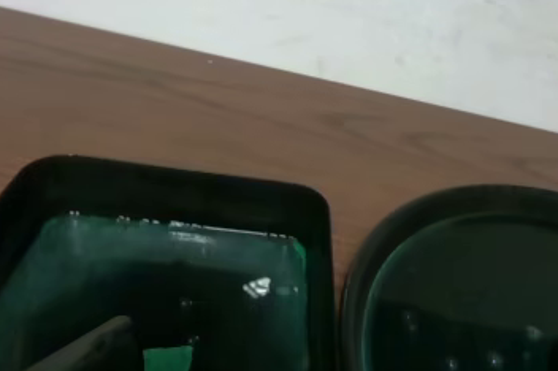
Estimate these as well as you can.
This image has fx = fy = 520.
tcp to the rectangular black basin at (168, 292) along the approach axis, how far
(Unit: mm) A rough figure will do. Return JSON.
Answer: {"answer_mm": 165}
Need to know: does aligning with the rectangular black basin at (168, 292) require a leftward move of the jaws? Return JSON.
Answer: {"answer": true}
